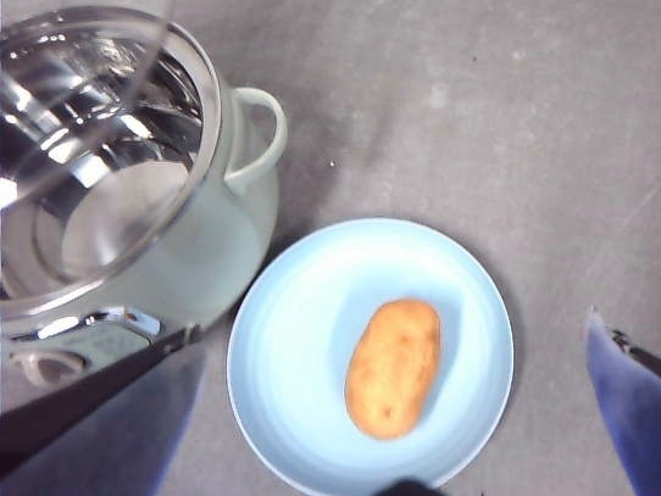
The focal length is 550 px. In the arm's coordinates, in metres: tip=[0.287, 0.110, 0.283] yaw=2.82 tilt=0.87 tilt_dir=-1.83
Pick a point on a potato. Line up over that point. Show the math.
Potato: pixel (394, 363)
Going straight down, the gripper lands at: (427, 463)
Error right in the picture ≈ -0.018 m
Error up in the picture ≈ 0.053 m
Picture right, in the arm's axes = (cos(yaw), sin(yaw)) = (cos(2.82), sin(2.82)) = (-0.949, 0.316)
Picture up, in the arm's axes = (-sin(yaw), cos(yaw)) = (-0.316, -0.949)
Move = error right · picture right + error up · picture up = -0.018 · (-0.949, 0.316) + 0.053 · (-0.316, -0.949) = (0.000, -0.056) m
Goal = tip + move = (0.287, 0.110) + (0.000, -0.056) = (0.287, 0.054) m
Length of the move = √(0.000² + (-0.056)²) = 0.056 m
Lined up before the move (within 0.02 m)? 0.056 ≥ 0.02, so no
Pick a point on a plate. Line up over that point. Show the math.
Plate: pixel (307, 308)
Going straight down, the gripper lands at: (427, 463)
Error right in the picture ≈ -0.089 m
Error up in the picture ≈ 0.111 m
Picture right, in the arm's axes = (cos(yaw), sin(yaw)) = (cos(2.82), sin(2.82)) = (-0.949, 0.316)
Picture up, in the arm's axes = (-sin(yaw), cos(yaw)) = (-0.316, -0.949)
Move = error right · picture right + error up · picture up = -0.089 · (-0.949, 0.316) + 0.111 · (-0.316, -0.949) = (0.049, -0.133) m
Goal = tip + move = (0.287, 0.110) + (0.049, -0.133) = (0.336, -0.023) m
Length of the move = √(0.049² + (-0.133)²) = 0.142 m
Lined up before the move (within 0.02 m)? 0.142 ≥ 0.02, so no
